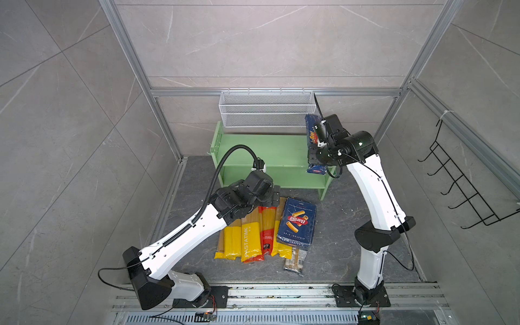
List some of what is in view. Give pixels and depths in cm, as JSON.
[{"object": "black wire hook rack", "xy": [488, 217], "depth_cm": 59.3}]
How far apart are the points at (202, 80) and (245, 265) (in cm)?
83.9
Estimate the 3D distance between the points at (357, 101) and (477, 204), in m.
0.621
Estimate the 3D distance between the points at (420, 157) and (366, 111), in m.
0.341
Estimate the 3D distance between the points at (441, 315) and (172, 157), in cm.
144.6
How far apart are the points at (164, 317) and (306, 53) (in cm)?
115.6
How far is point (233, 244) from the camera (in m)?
0.835
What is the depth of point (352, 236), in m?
0.908
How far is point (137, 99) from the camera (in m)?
0.868
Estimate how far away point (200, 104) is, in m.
1.000
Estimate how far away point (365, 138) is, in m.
0.471
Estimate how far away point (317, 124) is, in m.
0.539
